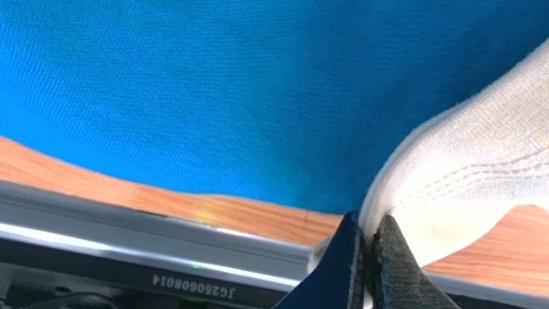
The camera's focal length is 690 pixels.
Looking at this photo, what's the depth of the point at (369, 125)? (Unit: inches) about 5.5 in
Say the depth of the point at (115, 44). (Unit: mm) about 123 mm
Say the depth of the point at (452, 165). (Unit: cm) about 13.6 cm
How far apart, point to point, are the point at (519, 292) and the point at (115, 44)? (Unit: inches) about 9.0 in
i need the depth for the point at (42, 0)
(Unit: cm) about 11.5 cm
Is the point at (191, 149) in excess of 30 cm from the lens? nope
